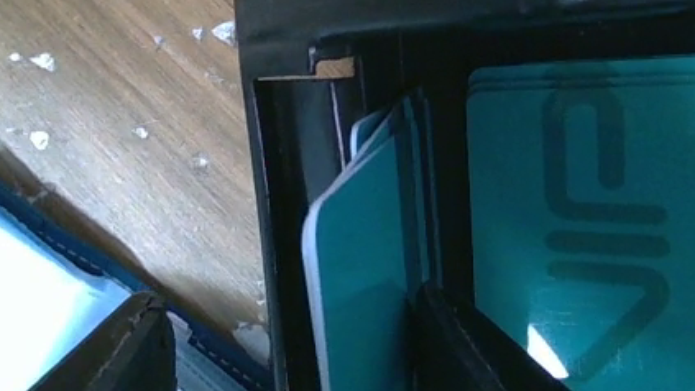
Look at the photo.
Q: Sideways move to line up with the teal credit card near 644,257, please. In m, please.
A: The side-to-side move that centers the gripper on the teal credit card near 644,257 is 0.062 m right.
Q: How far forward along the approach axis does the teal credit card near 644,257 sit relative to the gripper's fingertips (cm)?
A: In the pointing direction, the distance still to close between the jaws and the teal credit card near 644,257 is 1.8 cm.
